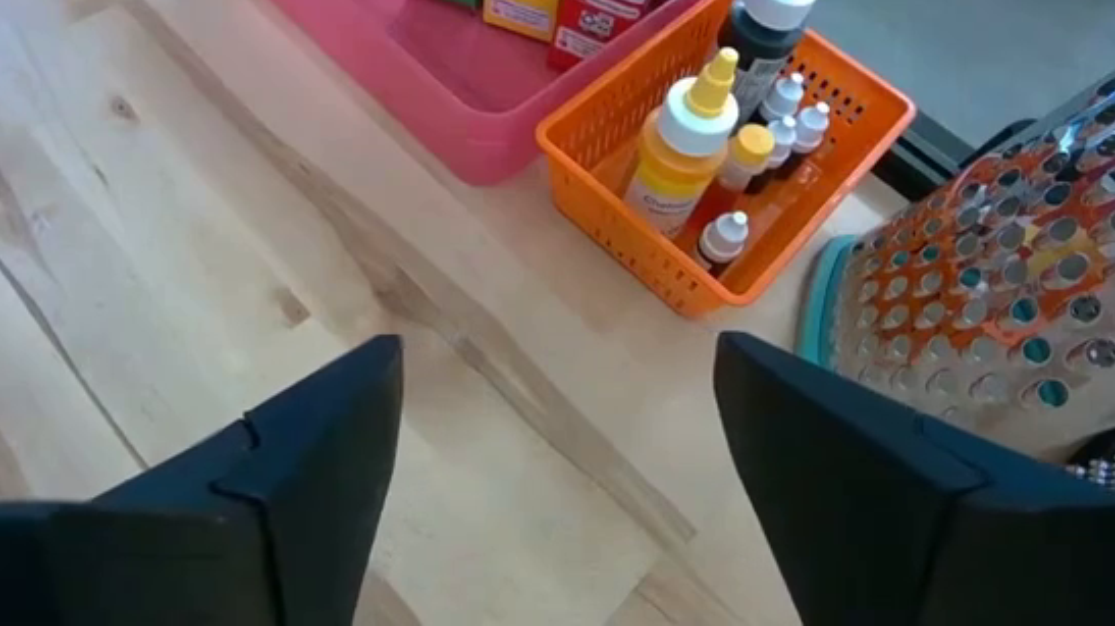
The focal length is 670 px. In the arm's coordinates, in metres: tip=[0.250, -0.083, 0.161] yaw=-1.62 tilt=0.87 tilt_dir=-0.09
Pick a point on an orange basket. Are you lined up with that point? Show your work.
Orange basket: pixel (590, 129)
Where the gripper would land, going straight down: (520, 518)
Offset right in the image ≈ 0.031 m
Offset up in the image ≈ 0.167 m
Image right, in the arm's axes = (cos(yaw), sin(yaw)) = (cos(-1.62), sin(-1.62)) = (-0.049, -0.999)
Image up, in the arm's axes = (-sin(yaw), cos(yaw)) = (0.999, -0.049)
Move = offset right × image right + offset up × image up = 0.031 × (-0.049, -0.999) + 0.167 × (0.999, -0.049) = (0.165, -0.039) m
New position = tip + move = (0.250, -0.083) + (0.165, -0.039) = (0.415, -0.122) m
Distance to move = √(0.165² + (-0.039)²) = 0.170 m
Lined up (within 0.02 m)? 0.170 ≥ 0.02, so no
